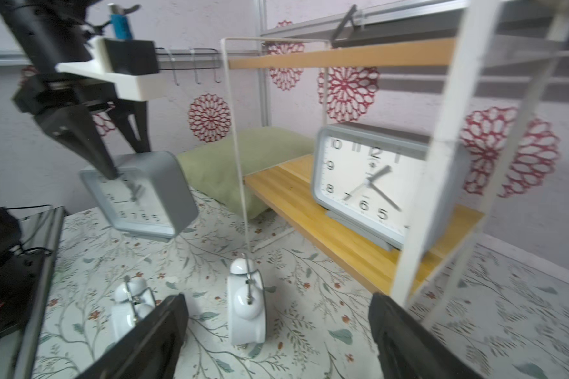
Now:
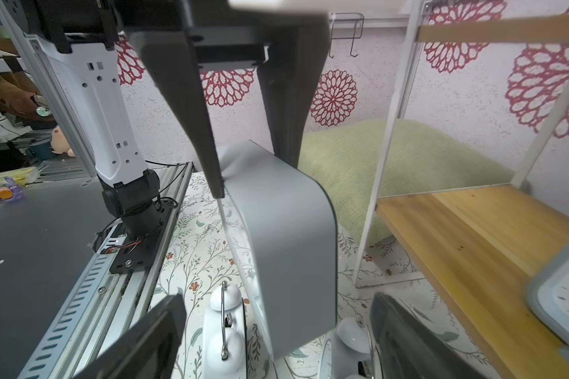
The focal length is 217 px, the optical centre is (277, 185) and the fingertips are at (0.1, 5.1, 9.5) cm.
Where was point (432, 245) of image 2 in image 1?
[275, 191]
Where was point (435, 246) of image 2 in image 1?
[277, 191]
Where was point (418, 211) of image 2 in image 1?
[269, 177]
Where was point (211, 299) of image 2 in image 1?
[115, 295]
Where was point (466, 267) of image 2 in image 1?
[293, 196]
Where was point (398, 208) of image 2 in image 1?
[257, 179]
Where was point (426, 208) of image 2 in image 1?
[274, 174]
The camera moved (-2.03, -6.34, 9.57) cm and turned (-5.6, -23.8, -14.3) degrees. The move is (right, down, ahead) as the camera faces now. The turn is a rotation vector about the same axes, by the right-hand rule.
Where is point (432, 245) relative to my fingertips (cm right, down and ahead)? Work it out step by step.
Match in image 1: (275, 191)
Lens distortion: small
With the camera's turn undone = (275, 191) rotated by (5.6, 23.8, 14.3) degrees = (371, 181)
Shift in y = 181 − 245 = -64 px
Pixels from centre = 181 − 185 = -4 px
Depth = (focal length × move down − pixels from centre × move ahead) / shift = (217 × (-6.34) − (-4) × 9.57) / (-64) = (-1375.78 − (-38.28)) / (-64) = -1337.5 / (-64) = 20.9 cm
Right of the camera ≈ 14.9 cm
Down from the camera ≈ 5.4 cm
Offset = (right, down, depth) − fingertips = (14.9, 5.4, 20.9) − (0.1, 5.1, 9.5) = (14.8, 0.3, 11.4) cm
Between the fingers? no
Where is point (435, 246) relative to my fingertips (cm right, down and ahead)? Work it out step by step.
Match in image 1: (277, 191)
Lens distortion: small
With the camera's turn undone = (277, 191) rotated by (5.6, 23.8, 14.3) degrees = (373, 181)
Shift in y = 181 − 246 = -65 px
Pixels from centre = 181 − 185 = -4 px
Depth = (focal length × move down − pixels from centre × move ahead) / shift = (217 × (-6.34) − (-4) × 9.57) / (-65) = (-1375.78 − (-38.28)) / (-65) = -1337.5 / (-65) = 20.6 cm
Right of the camera ≈ 15.0 cm
Down from the camera ≈ 5.4 cm
Offset = (right, down, depth) − fingertips = (15.0, 5.4, 20.6) − (0.1, 5.1, 9.5) = (14.9, 0.3, 11.1) cm
Between the fingers? no
